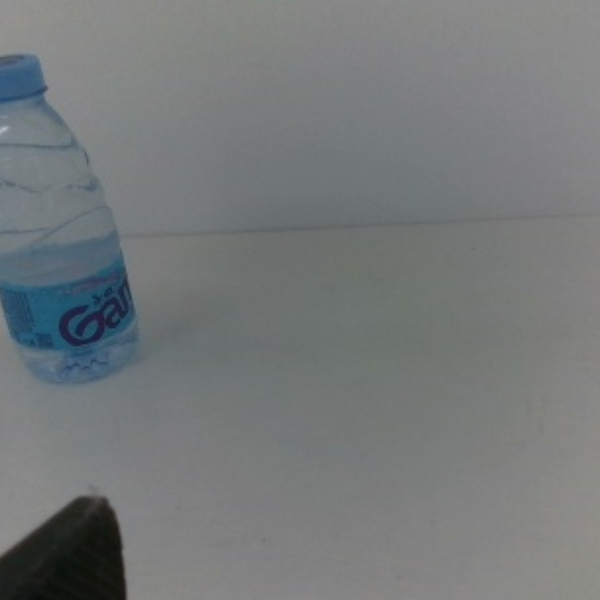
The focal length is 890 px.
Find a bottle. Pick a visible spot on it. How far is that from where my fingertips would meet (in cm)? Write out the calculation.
Where the fingertips would meet: at (395, 563), depth ≈ 11.9 cm
Bottle: at (46, 221), depth ≈ 44.0 cm
Forward = object depth - fingertip depth = 44.0 - 11.9 = 32.1 cm
Right of the fingertips ≈ -15.5 cm
Down from the fingertips ≈ -8.3 cm
Distance = √(forward² + right² + down²) = √(32.1² + (-15.5)² + (-8.3)²) = 36.6 cm
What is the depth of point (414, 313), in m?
0.532
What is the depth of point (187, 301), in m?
0.558
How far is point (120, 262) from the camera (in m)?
0.479
